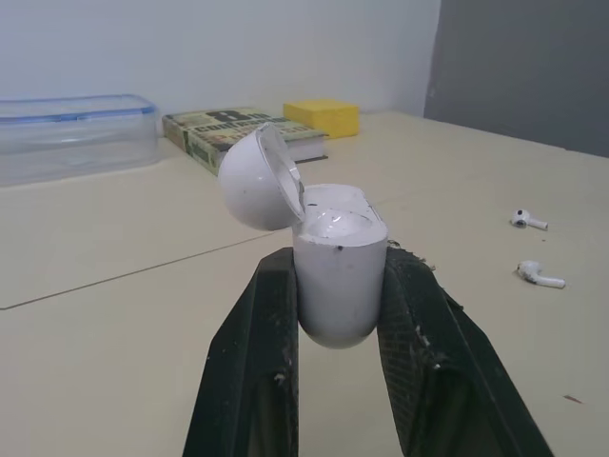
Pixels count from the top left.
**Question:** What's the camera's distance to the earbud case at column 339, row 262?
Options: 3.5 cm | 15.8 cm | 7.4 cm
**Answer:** 7.4 cm

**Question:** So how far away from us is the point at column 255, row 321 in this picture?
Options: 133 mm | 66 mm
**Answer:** 66 mm

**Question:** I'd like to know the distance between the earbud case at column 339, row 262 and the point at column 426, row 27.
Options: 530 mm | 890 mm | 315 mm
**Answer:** 890 mm

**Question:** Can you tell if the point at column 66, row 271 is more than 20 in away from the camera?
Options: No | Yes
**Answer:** No

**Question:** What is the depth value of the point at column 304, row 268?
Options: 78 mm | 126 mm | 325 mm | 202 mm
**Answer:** 78 mm

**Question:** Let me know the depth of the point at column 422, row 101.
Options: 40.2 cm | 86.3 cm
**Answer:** 86.3 cm

